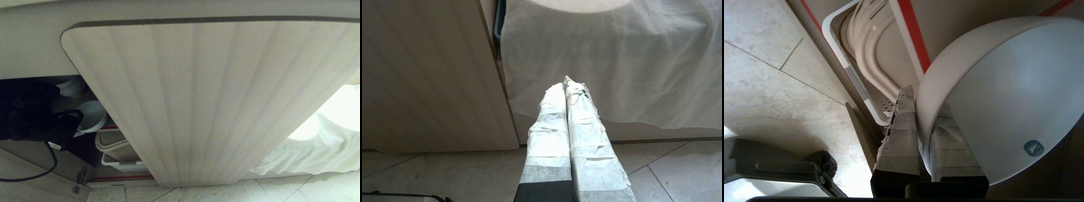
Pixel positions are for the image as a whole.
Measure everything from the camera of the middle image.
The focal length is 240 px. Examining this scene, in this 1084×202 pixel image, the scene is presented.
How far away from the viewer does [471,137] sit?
24.47 inches

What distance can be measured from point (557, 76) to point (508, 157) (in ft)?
1.361

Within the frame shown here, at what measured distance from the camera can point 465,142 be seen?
0.656 m

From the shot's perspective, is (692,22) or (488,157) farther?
(488,157)

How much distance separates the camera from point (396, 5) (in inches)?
11.04

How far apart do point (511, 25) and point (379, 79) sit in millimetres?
248

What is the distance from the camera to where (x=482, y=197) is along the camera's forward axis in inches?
26.96

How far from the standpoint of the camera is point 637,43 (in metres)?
0.367

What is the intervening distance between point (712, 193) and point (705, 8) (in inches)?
22.61

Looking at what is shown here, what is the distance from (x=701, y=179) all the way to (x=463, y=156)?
2.401 feet

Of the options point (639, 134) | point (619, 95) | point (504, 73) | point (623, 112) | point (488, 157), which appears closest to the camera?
point (504, 73)

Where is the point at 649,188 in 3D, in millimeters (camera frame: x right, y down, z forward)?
(315, 258, 681)

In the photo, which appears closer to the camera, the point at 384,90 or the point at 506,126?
the point at 384,90

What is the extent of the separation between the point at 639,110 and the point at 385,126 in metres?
0.594

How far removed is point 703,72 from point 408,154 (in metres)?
0.835

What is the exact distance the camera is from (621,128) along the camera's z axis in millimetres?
632

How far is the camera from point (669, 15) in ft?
1.200

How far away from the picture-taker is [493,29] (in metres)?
0.366

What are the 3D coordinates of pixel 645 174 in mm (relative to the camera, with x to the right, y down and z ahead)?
(313, 222, 704)

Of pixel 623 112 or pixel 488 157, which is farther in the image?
pixel 488 157

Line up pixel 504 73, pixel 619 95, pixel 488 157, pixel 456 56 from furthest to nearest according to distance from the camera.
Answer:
pixel 488 157 → pixel 619 95 → pixel 504 73 → pixel 456 56

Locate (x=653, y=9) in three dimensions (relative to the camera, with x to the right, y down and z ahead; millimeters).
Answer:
(177, -145, 367)

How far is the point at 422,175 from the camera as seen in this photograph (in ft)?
2.378
